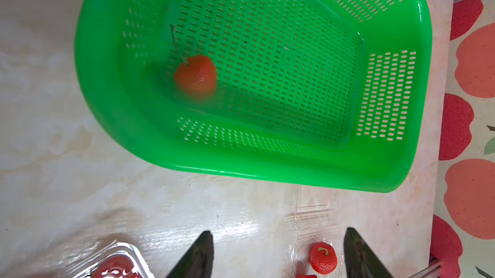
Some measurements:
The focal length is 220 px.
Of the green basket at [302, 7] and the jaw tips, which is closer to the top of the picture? The green basket at [302, 7] is closer to the top edge than the jaw tips.
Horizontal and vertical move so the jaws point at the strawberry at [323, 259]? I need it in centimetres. I'd say 6.8 centimetres right and 22.5 centimetres down.
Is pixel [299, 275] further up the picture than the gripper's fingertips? No.
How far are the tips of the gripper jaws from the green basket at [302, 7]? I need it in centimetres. Looks like 28.6 centimetres.
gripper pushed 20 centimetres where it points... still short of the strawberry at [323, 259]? no
